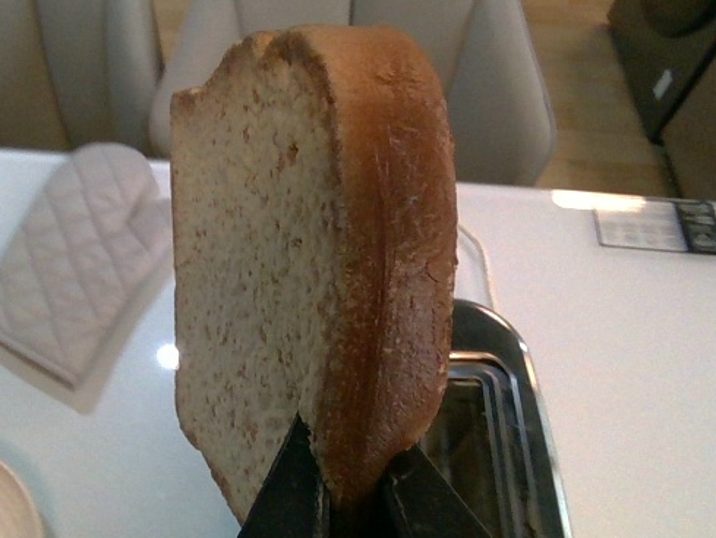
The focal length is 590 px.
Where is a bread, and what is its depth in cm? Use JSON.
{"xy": [314, 176], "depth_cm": 8.7}
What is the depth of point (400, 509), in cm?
7.1
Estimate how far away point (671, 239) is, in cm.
62.1
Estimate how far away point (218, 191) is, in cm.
14.2
